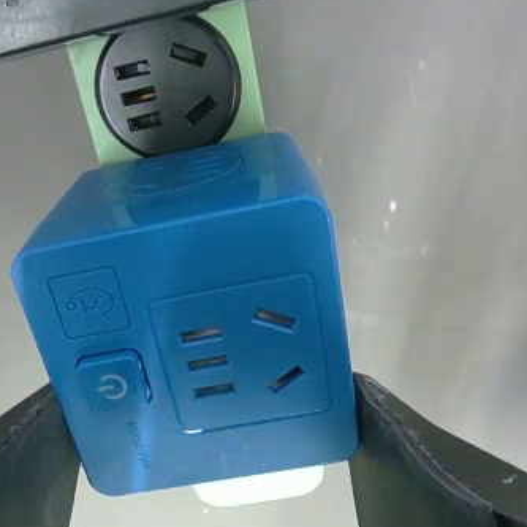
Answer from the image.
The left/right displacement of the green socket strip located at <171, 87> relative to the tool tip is 1.1 centimeters to the left.
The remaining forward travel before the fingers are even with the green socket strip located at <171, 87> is 5.7 centimeters.
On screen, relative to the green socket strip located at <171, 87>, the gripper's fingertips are lower.
